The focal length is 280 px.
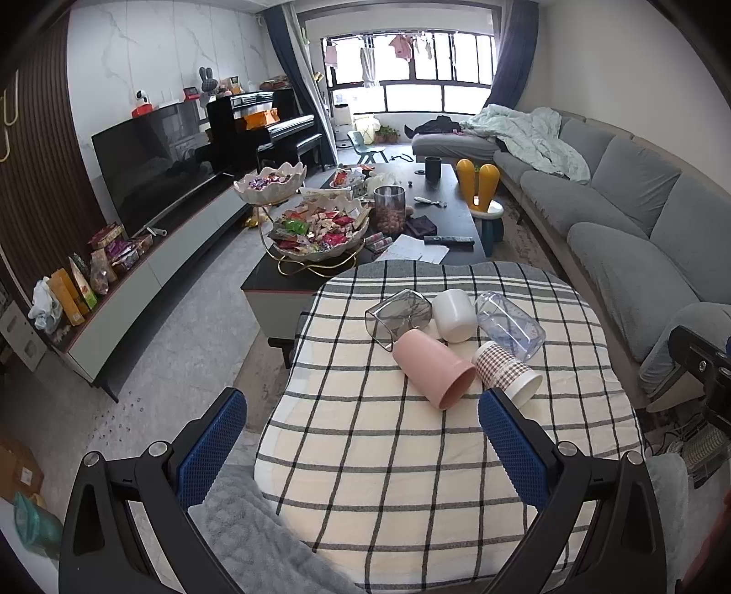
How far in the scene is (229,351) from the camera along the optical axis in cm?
113.9

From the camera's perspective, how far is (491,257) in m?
1.439

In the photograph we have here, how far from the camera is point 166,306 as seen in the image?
1.401 meters

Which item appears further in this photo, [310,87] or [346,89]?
[346,89]

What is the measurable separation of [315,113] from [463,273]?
3187 millimetres

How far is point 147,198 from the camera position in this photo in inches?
50.83

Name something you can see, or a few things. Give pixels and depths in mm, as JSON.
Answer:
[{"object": "white cup", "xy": [452, 315], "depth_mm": 414}, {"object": "TV", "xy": [150, 165], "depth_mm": 1257}, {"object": "pink cup", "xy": [432, 367], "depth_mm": 344}, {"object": "checked paper cup", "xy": [504, 370], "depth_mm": 329}, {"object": "checked tablecloth", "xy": [388, 457], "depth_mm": 321}, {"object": "dark coffee table", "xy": [451, 219], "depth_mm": 942}]

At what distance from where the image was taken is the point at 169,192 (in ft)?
4.855

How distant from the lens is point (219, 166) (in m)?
1.992

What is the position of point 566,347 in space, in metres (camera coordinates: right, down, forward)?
(0.361, 0.066, 0.399)

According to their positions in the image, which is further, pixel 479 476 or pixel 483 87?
pixel 483 87

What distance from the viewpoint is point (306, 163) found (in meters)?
2.868

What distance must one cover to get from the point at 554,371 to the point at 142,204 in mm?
2049

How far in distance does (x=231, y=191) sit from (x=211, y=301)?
0.909m

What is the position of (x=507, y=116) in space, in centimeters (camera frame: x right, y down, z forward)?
(140.2, -187.6, 196.0)

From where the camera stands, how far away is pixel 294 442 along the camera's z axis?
344 mm

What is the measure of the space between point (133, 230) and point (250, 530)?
68.63 inches
